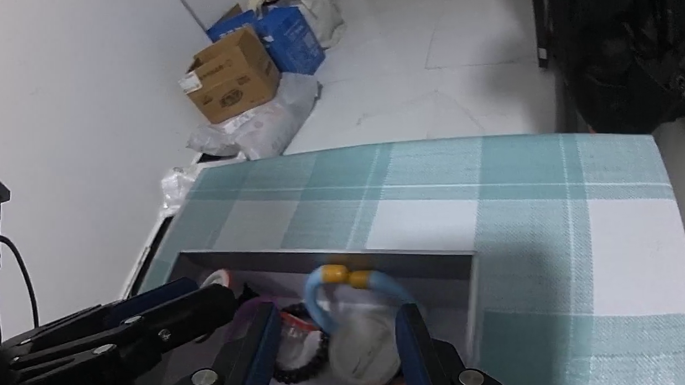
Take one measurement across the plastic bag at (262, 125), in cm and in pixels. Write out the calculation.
True span ≈ 40.5 cm
Edges: (215, 155), (317, 92)
Apparent span = sqrt((317 - 215)^2 + (155 - 92)^2) = 120 px
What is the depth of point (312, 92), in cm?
110.8
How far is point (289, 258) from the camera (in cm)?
17.1
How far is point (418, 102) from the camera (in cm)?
93.8
